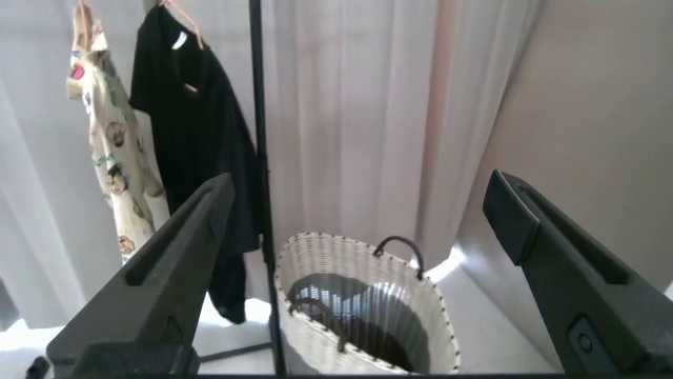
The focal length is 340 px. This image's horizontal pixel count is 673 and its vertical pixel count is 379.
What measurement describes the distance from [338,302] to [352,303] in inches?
1.81

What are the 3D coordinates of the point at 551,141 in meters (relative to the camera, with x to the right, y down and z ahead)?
(0.751, -0.161, 1.159)

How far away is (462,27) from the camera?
1.052m

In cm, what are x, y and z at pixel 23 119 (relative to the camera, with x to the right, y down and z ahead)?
(-79.7, -17.7, 86.5)

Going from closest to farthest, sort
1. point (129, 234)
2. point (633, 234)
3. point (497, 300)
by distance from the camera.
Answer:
point (129, 234)
point (633, 234)
point (497, 300)

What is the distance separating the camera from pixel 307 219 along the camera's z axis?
1.161m

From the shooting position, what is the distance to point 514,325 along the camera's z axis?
1317 mm

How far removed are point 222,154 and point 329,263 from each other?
563mm

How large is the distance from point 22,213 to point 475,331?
5.051 ft

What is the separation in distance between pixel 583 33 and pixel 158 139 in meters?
1.222

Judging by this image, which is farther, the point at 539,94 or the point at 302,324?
the point at 539,94

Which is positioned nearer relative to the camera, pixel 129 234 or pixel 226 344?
pixel 129 234

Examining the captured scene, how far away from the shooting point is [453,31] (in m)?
1.043

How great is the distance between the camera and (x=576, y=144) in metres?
1.082

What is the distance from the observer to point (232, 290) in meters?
0.789

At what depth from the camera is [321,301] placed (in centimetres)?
105.0

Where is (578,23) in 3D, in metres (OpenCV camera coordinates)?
(0.757, -0.507, 1.033)

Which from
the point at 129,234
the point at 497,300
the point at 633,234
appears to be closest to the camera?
the point at 129,234

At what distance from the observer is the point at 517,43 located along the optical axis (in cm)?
120.1

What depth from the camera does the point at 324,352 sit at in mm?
724

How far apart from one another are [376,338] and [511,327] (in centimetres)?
63.2

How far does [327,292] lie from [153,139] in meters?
0.675

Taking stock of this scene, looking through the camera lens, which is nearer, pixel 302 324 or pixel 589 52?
pixel 302 324
